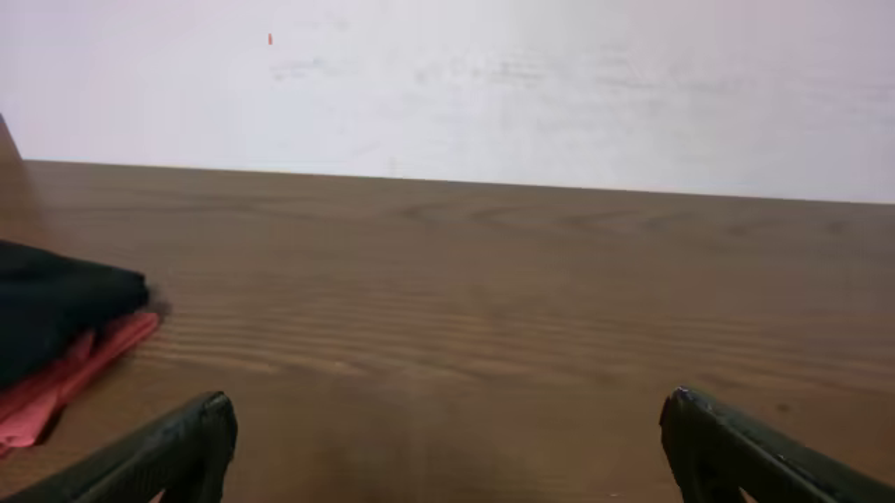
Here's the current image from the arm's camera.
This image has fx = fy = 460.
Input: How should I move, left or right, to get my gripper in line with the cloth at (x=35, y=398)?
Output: Left
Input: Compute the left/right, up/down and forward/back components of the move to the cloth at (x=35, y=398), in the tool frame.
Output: Left by 24.6 cm, then down by 12.4 cm, then forward by 13.0 cm
